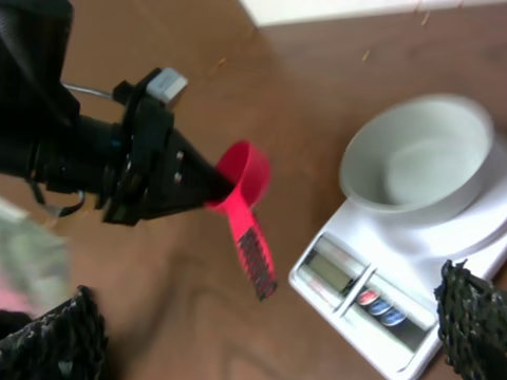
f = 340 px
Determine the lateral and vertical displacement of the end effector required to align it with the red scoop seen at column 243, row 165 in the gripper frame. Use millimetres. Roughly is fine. 13 millimetres to the left and 29 millimetres down
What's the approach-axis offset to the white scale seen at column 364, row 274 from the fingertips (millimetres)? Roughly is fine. 179 millimetres
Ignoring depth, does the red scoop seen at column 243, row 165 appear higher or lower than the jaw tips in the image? higher
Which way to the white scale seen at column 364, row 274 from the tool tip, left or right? right
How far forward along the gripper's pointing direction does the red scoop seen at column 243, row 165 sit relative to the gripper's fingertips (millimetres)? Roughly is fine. 194 millimetres
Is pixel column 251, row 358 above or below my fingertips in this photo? below
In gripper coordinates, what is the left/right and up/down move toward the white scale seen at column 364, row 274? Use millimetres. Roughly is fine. 96 millimetres to the right and 130 millimetres down
